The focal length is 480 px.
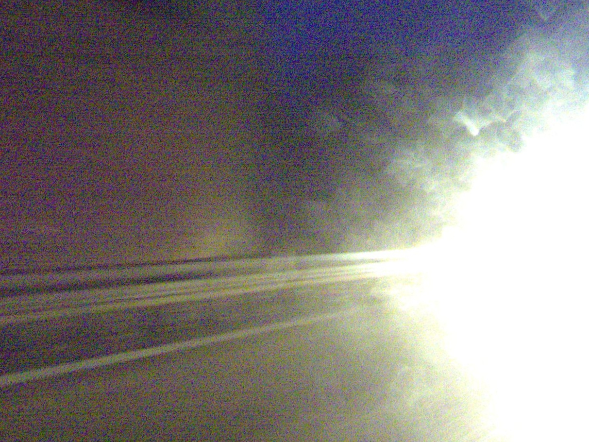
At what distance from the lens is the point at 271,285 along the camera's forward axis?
822 centimetres

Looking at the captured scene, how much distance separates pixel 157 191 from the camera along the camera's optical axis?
23.8 feet

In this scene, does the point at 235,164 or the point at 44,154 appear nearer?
the point at 44,154

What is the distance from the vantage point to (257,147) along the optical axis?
46.4 feet

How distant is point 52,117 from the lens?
6.06 metres

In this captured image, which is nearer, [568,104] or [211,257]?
[211,257]

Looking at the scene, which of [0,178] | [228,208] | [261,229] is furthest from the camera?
[261,229]

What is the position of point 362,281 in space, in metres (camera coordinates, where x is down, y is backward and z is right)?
(1.48, -12.65, 1.71)

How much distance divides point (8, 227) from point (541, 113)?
6204cm

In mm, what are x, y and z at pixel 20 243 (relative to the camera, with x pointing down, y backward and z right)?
(271, -5677, -3442)

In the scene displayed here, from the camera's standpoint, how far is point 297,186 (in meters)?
15.6

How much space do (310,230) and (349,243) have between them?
1.51 meters

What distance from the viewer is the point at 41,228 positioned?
587 cm

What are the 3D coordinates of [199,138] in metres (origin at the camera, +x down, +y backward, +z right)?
(-1.33, -7.94, -1.59)

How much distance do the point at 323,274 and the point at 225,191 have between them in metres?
2.43

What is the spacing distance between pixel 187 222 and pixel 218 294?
4.03 feet

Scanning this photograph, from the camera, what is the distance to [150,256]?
7.08 m

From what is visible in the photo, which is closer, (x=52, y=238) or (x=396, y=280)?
(x=52, y=238)

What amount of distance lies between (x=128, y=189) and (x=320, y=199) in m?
10.8

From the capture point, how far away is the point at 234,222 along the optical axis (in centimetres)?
972

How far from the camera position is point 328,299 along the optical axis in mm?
9464

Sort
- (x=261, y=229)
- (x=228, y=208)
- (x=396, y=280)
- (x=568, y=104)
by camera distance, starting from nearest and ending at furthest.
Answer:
(x=228, y=208), (x=396, y=280), (x=261, y=229), (x=568, y=104)

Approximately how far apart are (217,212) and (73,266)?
2.79 metres
